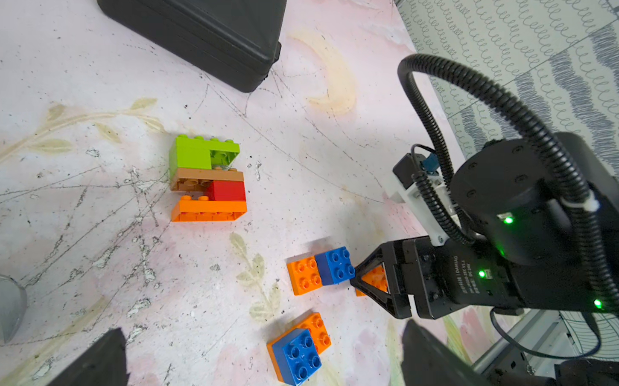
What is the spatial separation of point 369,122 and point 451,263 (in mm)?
272

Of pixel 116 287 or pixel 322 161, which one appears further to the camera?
pixel 322 161

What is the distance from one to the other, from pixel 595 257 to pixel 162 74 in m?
0.364

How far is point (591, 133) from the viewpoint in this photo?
590mm

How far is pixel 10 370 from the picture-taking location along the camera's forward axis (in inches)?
6.22

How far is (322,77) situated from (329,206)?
8.05 inches

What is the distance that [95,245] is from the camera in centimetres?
20.6

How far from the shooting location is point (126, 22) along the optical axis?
26.9cm

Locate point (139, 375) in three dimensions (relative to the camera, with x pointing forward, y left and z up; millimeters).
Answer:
(200, 127, -127)

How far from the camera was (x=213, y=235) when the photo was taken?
269 mm

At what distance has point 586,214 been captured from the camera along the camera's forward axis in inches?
6.79

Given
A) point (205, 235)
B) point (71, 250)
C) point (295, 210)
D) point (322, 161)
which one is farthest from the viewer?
point (322, 161)

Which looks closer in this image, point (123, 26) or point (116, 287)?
point (116, 287)

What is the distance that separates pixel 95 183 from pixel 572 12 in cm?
79.0

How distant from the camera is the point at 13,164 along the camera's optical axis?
0.187 metres

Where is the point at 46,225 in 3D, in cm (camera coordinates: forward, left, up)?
(18.9, 19.8, -2.3)

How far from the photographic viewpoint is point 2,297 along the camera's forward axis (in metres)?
0.156

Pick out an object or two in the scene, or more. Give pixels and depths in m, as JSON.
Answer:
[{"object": "black plastic case", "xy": [195, 0], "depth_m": 0.264}]
